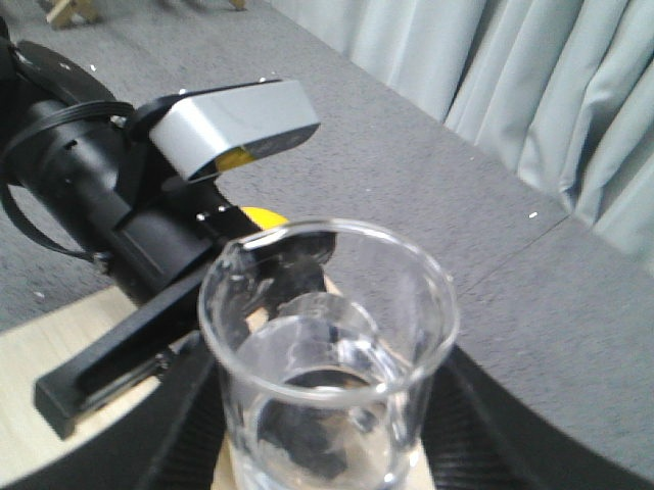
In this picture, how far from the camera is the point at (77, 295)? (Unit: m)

about 0.373 m

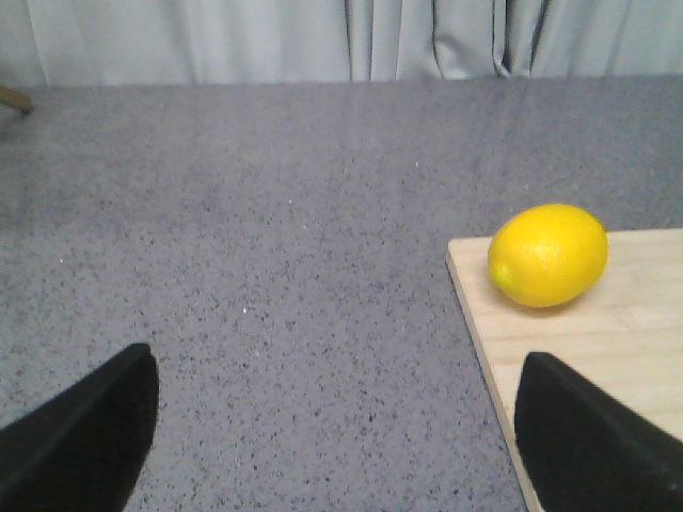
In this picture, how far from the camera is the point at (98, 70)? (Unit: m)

about 0.643 m

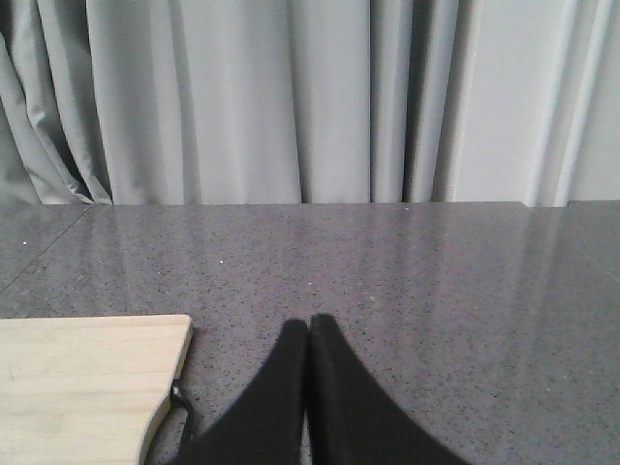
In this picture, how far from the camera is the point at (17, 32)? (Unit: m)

about 0.616 m

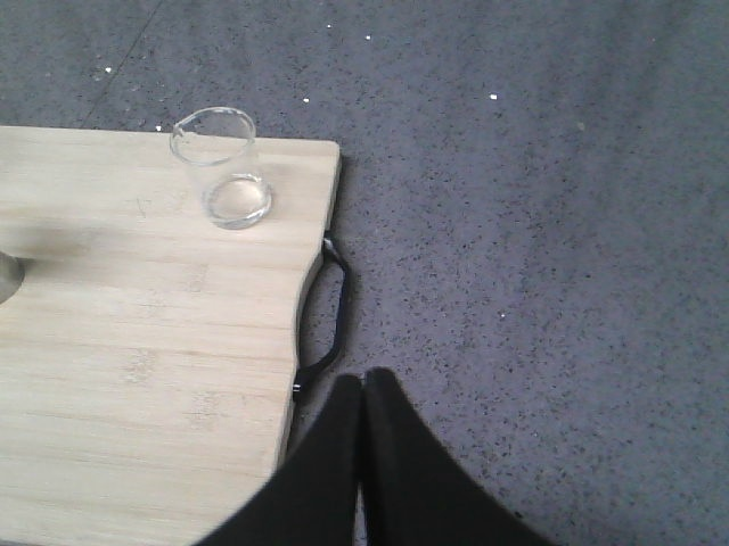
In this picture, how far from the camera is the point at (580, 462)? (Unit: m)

about 0.277 m

